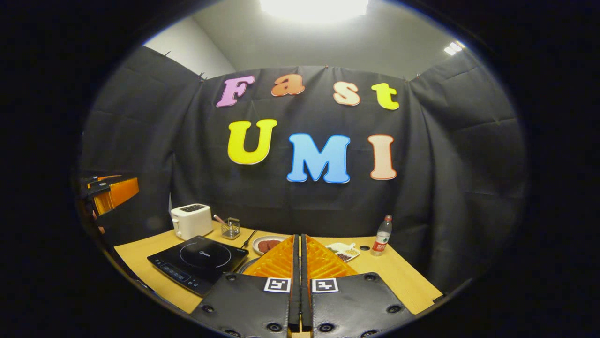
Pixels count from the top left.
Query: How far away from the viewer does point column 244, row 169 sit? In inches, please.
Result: 34.9 in
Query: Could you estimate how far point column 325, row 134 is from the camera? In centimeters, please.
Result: 86.3 cm
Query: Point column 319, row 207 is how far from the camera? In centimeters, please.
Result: 83.3 cm
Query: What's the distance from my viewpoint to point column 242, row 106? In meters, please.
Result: 0.924 m
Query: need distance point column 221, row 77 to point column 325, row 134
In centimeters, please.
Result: 114.3 cm
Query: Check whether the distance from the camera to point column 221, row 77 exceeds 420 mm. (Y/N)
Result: Y
